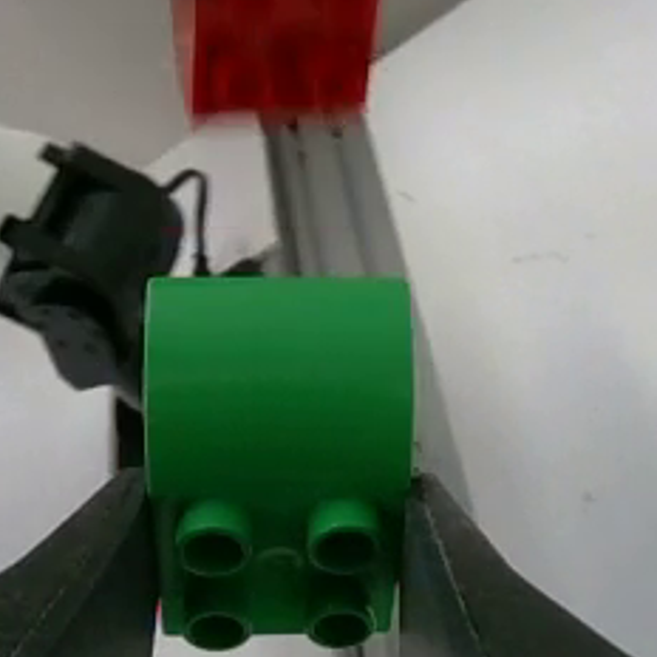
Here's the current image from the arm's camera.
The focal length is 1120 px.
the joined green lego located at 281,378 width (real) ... 0.030 metres.
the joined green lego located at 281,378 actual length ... 0.045 metres.
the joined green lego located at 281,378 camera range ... 0.128 metres.
